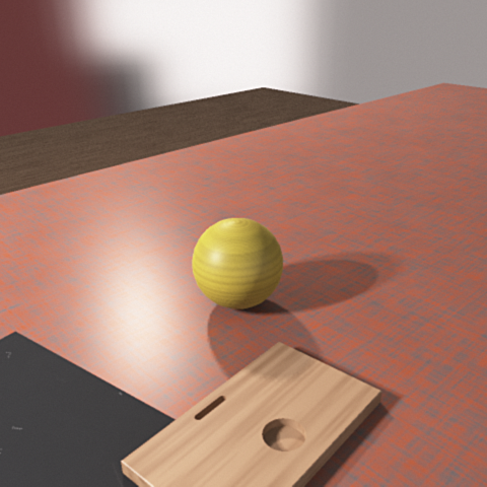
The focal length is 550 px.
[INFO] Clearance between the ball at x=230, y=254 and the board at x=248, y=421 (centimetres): 3.9
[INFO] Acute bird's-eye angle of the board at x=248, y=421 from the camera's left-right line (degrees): 49
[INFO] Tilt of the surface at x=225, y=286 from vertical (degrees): 2
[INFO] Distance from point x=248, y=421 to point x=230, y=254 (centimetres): 11.7
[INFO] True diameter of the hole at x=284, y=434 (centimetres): 2.3
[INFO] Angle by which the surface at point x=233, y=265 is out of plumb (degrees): 26
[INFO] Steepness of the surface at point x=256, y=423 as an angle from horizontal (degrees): 0
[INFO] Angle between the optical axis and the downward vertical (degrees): 64
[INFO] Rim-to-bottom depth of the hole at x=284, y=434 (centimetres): 0.6
